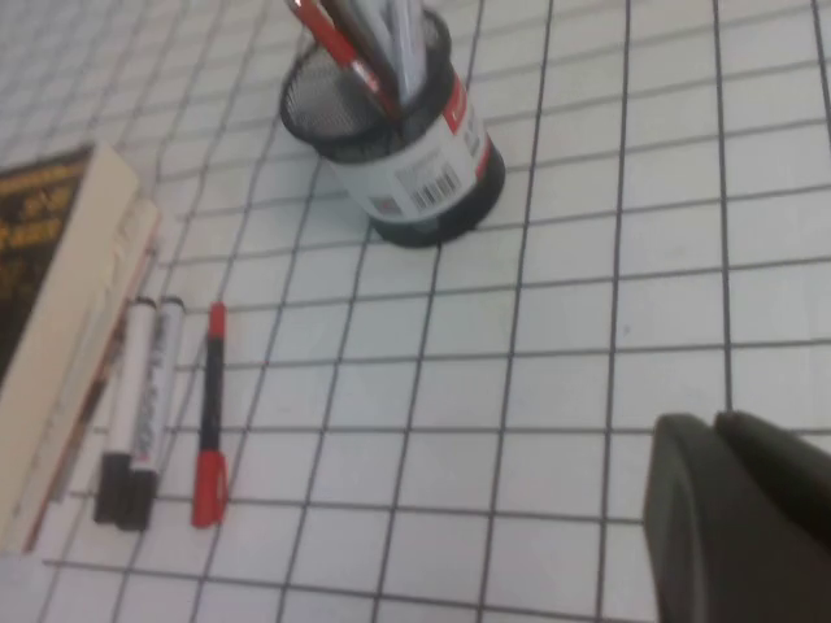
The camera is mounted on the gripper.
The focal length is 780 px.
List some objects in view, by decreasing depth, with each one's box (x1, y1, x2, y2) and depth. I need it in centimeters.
thick book: [0, 144, 158, 552]; 49.2 cm
white marker: [117, 297, 184, 531]; 44.5 cm
white marker: [93, 299, 156, 523]; 43.6 cm
red pen: [192, 302, 227, 528]; 40.3 cm
red pen: [287, 0, 399, 118]; 40.2 cm
black mesh pen holder: [280, 12, 505, 248]; 39.2 cm
white marker: [388, 0, 427, 106]; 37.9 cm

